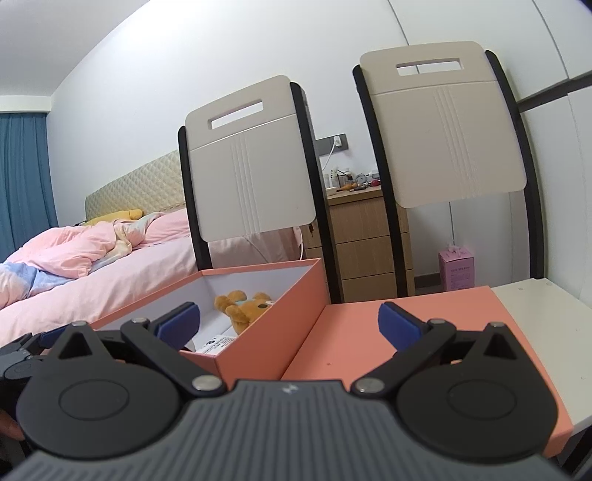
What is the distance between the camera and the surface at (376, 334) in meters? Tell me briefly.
That's 0.357m.

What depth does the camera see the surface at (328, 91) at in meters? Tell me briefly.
1.314m from the camera.

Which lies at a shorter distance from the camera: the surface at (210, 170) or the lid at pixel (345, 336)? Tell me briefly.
The lid at pixel (345, 336) is nearer the lens.

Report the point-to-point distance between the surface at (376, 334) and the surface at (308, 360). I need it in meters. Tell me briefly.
Close to 0.102m.

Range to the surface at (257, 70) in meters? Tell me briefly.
The camera is 1.388m from the surface at (257, 70).

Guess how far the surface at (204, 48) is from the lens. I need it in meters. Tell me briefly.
Close to 1.446m.

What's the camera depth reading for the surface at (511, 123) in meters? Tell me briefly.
0.385m, roughly.

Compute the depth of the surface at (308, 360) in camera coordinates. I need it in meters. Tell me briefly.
The depth is 0.337m.

